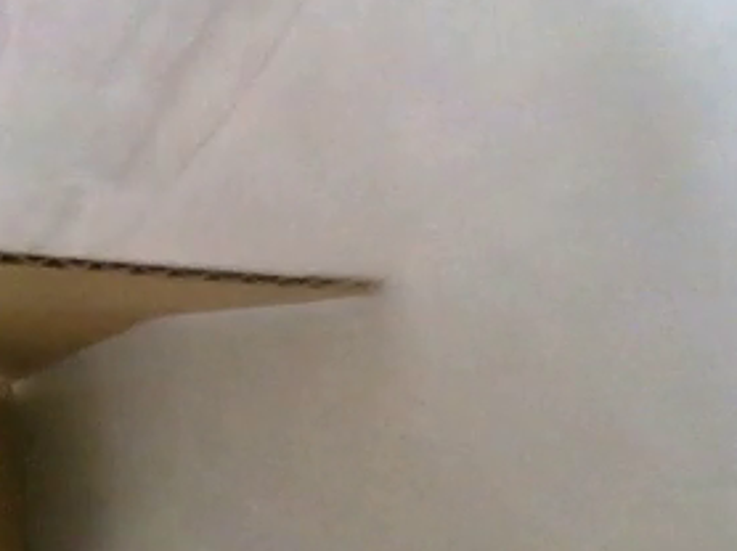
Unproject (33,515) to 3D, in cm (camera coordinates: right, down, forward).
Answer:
(-6.0, 4.3, 17.8)

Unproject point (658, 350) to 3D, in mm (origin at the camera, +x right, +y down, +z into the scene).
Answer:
(23, 6, 90)

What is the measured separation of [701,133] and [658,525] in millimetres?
32

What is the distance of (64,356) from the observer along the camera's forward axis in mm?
167

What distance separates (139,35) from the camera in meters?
0.154

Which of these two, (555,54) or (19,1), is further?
(19,1)

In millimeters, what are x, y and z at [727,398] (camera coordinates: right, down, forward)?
(27, 10, 85)

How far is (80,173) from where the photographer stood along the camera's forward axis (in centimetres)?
16.8

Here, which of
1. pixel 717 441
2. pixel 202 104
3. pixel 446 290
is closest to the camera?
pixel 717 441

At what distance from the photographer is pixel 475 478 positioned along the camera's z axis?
10.3 cm

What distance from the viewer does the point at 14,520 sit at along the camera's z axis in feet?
0.574

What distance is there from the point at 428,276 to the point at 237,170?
37mm

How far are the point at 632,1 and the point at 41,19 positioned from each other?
12.1cm

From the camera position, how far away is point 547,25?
99 mm

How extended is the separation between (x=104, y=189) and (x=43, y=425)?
4.5 cm

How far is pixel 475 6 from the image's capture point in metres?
0.105

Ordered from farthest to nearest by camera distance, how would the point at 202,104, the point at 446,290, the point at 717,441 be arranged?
the point at 202,104 > the point at 446,290 > the point at 717,441

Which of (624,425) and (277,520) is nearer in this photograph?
(624,425)

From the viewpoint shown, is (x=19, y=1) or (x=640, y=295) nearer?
(x=640, y=295)

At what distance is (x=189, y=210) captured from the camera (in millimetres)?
143

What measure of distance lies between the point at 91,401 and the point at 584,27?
100 mm

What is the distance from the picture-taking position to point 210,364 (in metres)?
0.138

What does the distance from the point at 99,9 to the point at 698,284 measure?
11.2 centimetres
